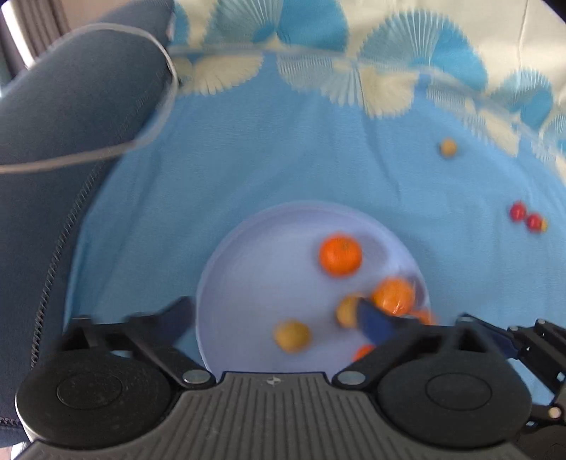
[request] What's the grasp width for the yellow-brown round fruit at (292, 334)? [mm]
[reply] 28 mm
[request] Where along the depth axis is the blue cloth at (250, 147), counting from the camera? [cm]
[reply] 30.1 cm
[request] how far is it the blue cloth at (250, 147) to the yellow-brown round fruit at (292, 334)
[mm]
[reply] 215 mm
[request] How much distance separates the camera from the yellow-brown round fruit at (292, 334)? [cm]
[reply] 19.6 cm
